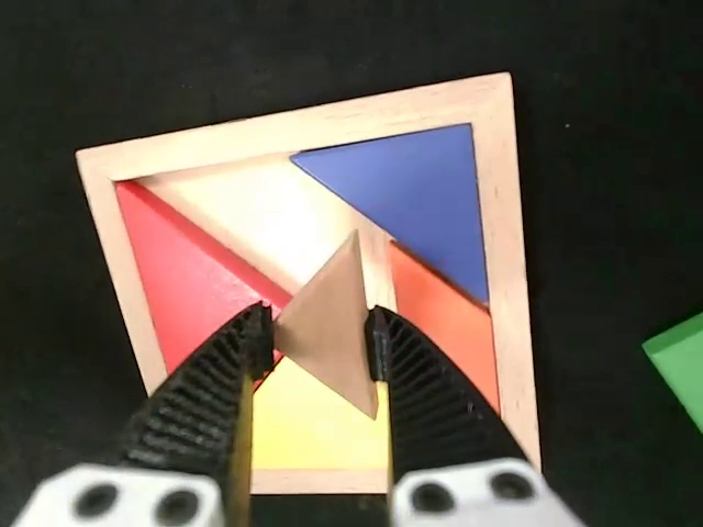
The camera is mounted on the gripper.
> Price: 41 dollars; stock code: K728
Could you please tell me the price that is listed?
41 dollars
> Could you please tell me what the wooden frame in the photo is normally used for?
It is normally used to hold puzzle pieces that fit together inside it.
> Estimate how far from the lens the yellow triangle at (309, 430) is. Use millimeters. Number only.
164
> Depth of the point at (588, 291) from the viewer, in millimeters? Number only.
138
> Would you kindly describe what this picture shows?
A gripper with black ridged fingers holds a brown triangular piece above a light wooden tray containing red, blue, orange and yellow pieces, with a green piece off to the right on a dark surface.
